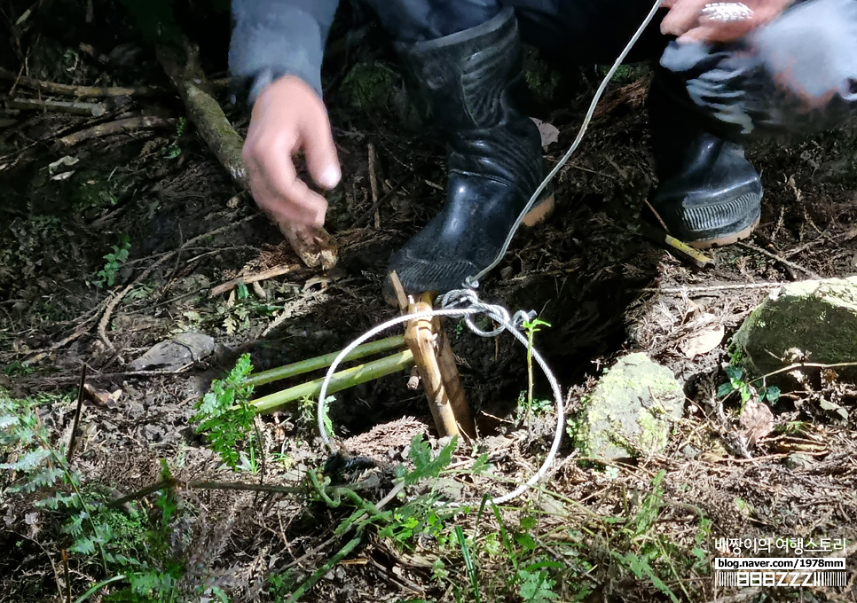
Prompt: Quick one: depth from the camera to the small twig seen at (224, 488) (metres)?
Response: It's about 0.673 metres away.

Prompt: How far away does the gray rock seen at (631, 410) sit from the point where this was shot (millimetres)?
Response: Roughly 741 millimetres.

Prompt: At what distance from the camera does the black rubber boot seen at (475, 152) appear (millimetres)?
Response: It's 896 millimetres away.

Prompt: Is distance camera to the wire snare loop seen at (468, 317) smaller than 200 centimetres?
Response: Yes.

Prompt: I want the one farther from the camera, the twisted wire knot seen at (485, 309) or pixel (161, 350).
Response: I'd go with pixel (161, 350).

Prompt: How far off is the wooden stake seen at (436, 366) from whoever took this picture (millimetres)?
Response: The depth is 794 millimetres.

